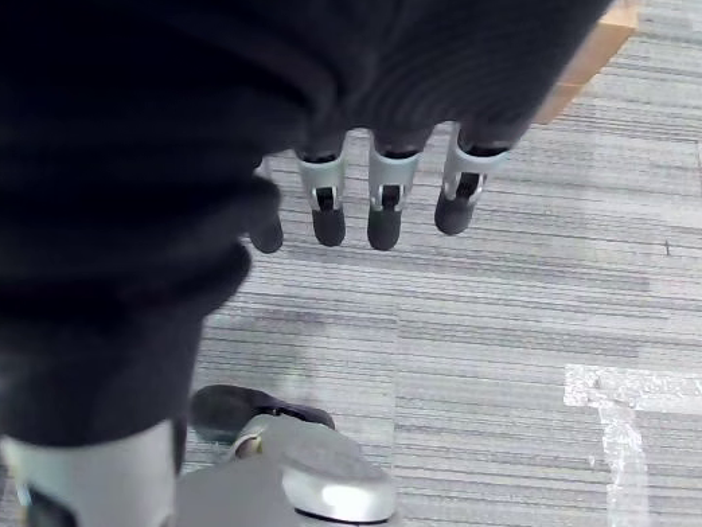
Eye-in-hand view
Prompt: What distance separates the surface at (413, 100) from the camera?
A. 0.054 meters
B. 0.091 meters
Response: B

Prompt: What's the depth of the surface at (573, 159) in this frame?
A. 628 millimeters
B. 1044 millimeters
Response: A

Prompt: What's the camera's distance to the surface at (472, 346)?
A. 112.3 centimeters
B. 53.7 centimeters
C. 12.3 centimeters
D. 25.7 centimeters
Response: B

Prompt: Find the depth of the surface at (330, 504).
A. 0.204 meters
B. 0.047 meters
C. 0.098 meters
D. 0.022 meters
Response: A

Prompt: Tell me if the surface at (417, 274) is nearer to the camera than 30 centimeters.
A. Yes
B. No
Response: B

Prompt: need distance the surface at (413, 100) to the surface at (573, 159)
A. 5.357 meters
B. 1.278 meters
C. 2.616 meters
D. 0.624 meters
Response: D

